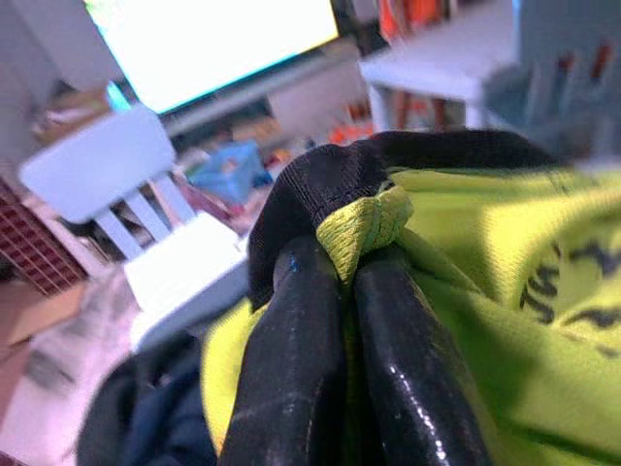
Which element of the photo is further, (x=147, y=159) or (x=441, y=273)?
(x=147, y=159)

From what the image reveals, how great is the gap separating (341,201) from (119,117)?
102.4 cm

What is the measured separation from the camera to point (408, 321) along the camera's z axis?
0.202 feet

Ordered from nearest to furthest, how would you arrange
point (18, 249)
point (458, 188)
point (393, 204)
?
point (393, 204) → point (458, 188) → point (18, 249)

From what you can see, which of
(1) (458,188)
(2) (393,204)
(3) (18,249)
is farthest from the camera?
(3) (18,249)

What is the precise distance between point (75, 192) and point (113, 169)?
101mm

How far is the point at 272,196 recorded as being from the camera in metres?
0.10

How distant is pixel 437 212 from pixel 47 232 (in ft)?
5.14

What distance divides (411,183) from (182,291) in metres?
0.23

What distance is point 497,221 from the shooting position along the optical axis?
117mm

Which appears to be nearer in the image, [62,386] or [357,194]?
[357,194]

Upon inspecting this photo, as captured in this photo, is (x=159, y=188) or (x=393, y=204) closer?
(x=393, y=204)

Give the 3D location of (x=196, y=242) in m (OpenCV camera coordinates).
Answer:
(-0.299, 0.020, 0.986)

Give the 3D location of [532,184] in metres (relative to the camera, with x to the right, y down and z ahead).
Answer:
(0.069, -0.016, 0.123)

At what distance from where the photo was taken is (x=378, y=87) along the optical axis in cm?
114.3

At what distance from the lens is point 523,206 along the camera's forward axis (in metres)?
0.12

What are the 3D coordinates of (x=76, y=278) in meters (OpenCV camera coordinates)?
(-0.876, 0.159, 1.420)

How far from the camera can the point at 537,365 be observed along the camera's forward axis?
3.30 inches

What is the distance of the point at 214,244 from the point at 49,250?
2.601ft

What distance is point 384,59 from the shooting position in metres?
1.15

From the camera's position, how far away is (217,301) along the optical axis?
290mm

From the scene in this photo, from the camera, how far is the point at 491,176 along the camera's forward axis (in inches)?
4.98

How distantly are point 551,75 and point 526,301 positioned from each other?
0.89m
